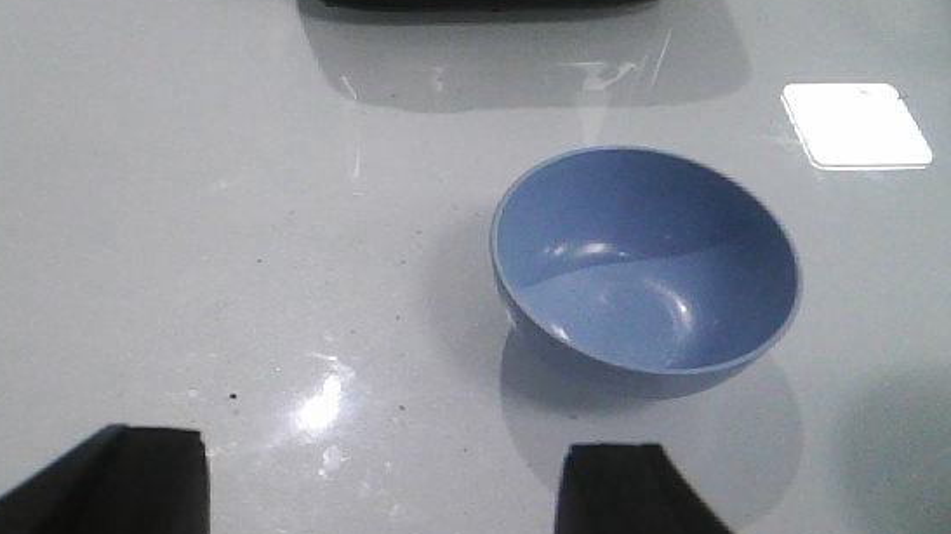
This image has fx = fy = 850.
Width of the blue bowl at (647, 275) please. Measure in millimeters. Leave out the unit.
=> 131
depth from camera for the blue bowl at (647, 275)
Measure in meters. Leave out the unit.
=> 0.433
